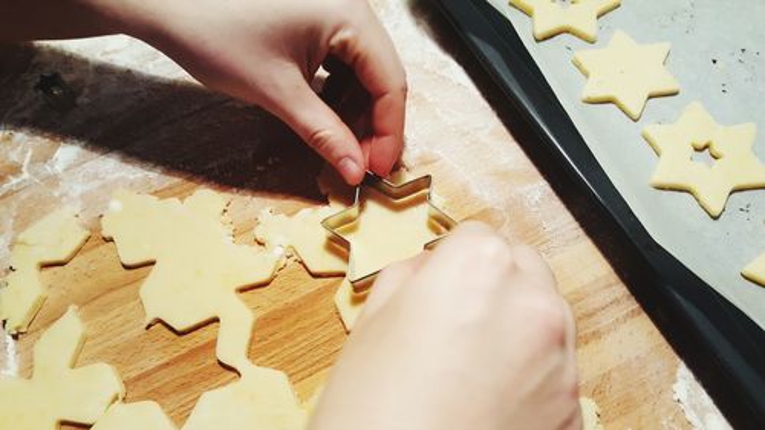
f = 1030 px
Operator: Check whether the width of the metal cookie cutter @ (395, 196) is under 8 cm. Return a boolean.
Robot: True
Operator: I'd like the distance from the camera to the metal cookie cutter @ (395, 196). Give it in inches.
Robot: About 18.5 in
